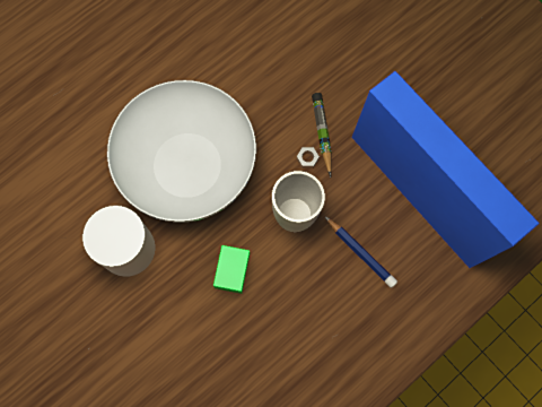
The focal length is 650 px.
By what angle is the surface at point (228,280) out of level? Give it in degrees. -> 0 deg.
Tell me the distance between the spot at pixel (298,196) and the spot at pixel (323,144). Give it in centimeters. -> 6.1 centimeters.
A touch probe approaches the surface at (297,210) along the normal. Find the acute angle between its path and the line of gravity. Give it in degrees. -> 0 deg.
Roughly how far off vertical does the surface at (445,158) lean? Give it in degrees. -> 90 deg.
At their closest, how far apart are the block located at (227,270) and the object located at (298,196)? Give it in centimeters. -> 3.8 centimeters.
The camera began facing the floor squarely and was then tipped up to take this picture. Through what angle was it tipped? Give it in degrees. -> 15 deg.
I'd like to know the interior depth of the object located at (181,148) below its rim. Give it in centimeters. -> 4.9 centimeters.
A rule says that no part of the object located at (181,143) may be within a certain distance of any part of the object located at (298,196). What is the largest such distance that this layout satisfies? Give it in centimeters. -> 2.7 centimeters.
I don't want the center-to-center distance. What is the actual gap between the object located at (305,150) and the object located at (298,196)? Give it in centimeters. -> 3.1 centimeters.
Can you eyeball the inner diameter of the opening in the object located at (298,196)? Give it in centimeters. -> 4.3 centimeters.
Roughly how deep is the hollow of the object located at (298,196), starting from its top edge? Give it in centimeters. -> 6.7 centimeters.
